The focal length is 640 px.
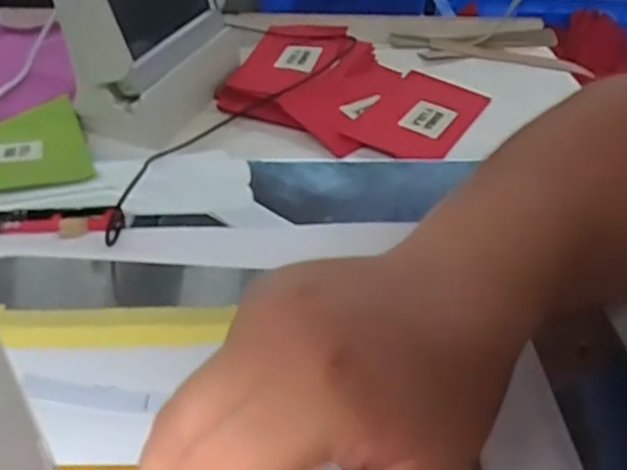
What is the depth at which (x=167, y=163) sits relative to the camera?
17.27 inches

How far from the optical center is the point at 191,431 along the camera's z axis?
0.193 metres

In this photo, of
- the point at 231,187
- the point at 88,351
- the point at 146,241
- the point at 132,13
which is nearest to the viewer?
the point at 88,351

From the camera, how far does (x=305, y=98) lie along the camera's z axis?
53.2cm

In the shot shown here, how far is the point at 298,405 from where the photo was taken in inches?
7.02

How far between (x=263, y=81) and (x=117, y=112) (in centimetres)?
13.6

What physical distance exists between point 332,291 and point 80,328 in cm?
18.5

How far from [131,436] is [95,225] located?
0.142m

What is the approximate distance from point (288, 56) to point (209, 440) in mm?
450

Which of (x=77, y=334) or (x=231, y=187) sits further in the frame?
(x=231, y=187)

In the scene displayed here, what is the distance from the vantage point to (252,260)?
376 mm

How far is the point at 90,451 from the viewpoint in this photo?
28.4cm

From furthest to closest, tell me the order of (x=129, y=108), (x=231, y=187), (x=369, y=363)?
(x=129, y=108) > (x=231, y=187) > (x=369, y=363)

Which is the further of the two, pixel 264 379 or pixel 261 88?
pixel 261 88

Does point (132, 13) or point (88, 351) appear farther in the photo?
point (132, 13)

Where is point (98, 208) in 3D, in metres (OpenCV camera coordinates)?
(-0.135, -0.016, 0.397)

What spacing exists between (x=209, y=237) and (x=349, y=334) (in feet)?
0.708

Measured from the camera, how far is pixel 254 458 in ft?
0.585

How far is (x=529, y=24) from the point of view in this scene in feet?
2.266

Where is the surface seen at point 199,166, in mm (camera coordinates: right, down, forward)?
(-78, -47, 435)

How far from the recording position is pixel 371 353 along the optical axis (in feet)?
0.610

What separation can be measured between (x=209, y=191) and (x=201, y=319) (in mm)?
104

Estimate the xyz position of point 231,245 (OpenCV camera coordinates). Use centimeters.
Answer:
(-4.9, 0.6, 38.5)
